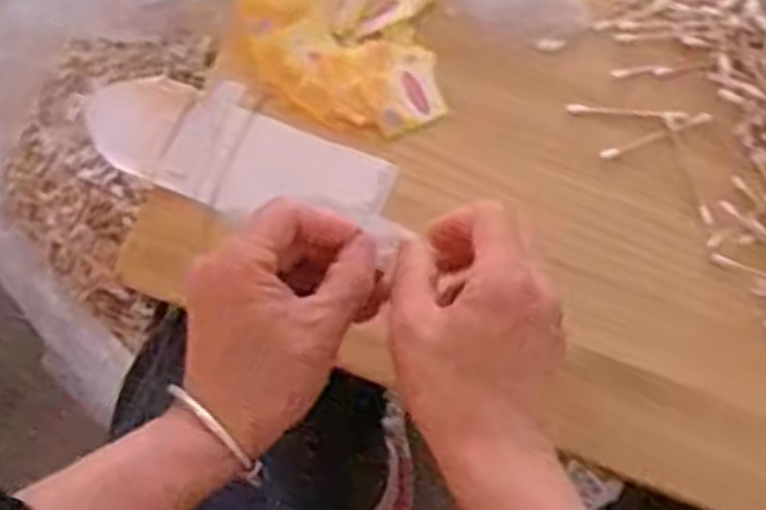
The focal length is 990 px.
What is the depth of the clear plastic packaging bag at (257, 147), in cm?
56.1
